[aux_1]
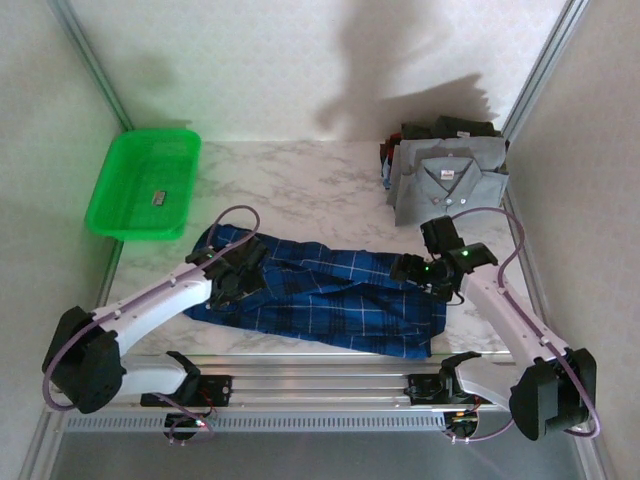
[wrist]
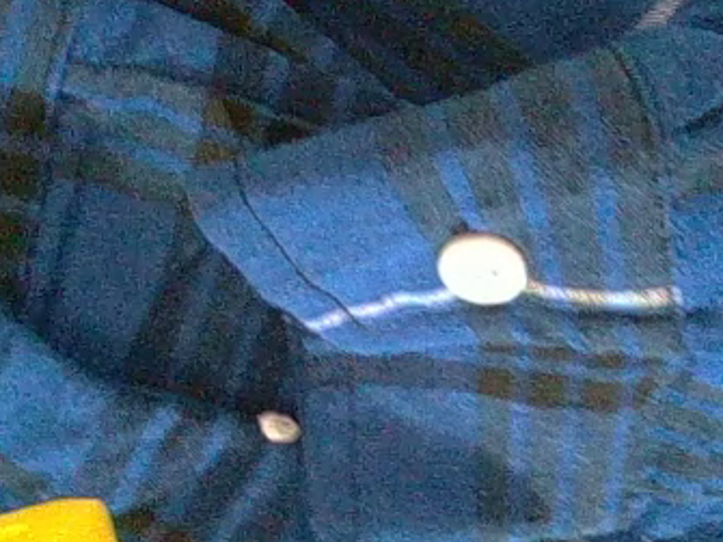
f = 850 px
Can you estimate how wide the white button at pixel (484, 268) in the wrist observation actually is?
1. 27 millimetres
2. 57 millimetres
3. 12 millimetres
3. 12 millimetres
